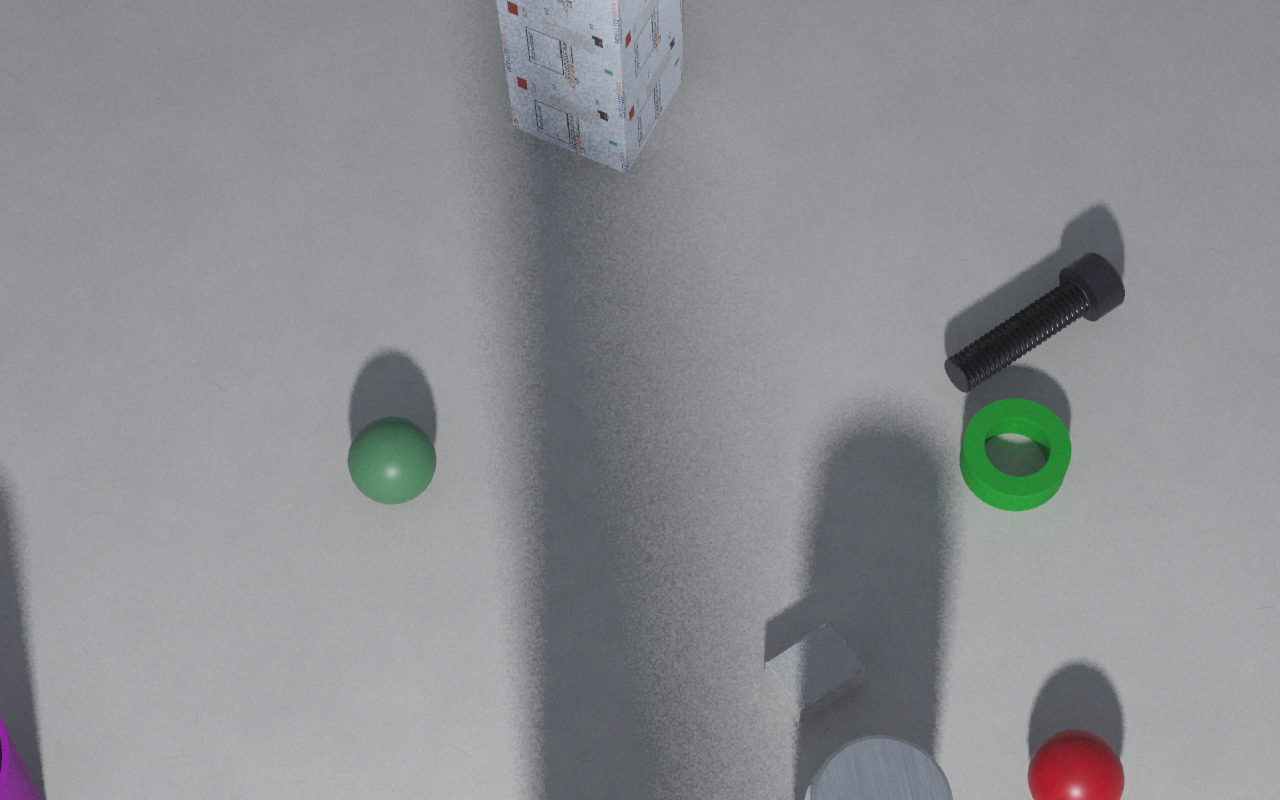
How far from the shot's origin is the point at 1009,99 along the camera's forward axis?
1168mm

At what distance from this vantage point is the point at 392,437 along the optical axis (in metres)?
1.043

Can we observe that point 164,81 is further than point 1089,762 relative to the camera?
Yes

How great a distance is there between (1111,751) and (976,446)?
0.165 m

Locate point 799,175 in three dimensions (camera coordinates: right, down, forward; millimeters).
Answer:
(84, -118, 1151)

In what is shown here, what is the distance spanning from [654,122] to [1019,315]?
8.72 inches

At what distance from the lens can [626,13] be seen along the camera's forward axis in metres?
1.036

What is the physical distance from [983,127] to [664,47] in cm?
17.8

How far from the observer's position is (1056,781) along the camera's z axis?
3.172 feet

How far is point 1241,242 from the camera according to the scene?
3.697 ft

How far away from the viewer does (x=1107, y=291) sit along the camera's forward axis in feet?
3.562

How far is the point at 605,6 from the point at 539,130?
0.144 metres

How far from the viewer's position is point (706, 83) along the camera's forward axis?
117.7 cm

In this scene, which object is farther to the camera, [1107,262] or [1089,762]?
[1107,262]

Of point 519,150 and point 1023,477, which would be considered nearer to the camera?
point 1023,477

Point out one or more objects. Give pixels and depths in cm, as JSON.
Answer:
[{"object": "bolt", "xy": [1040, 320], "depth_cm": 108.4}]

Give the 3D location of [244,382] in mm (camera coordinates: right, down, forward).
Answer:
(-200, -9, 1105)

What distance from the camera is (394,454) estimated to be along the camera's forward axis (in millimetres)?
1040
